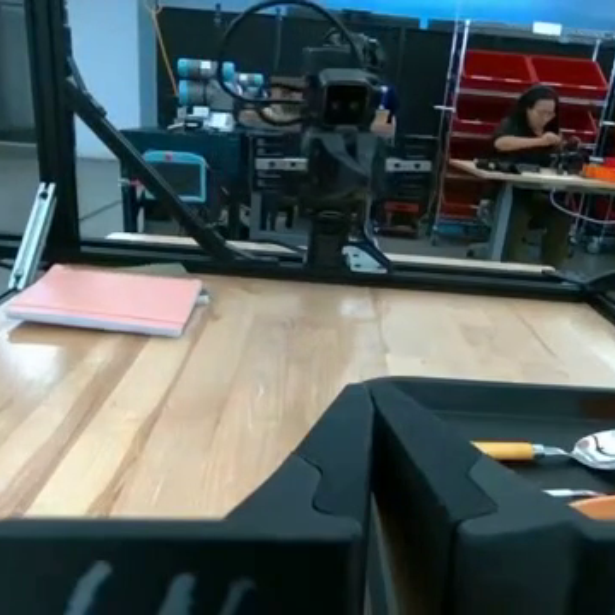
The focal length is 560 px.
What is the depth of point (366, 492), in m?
0.067
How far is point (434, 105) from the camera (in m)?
3.757
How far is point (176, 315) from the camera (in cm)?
57.4
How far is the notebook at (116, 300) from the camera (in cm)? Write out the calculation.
True size: about 18.4 cm
Edge pixels: (23, 290), (193, 309)
Size in pixels = sqrt((193 - 23)^2 + (309 - 290)^2) = 171 px
Distance = focal length * true size / size in pixels = 560 * 18.4 / 171 = 60.3 cm
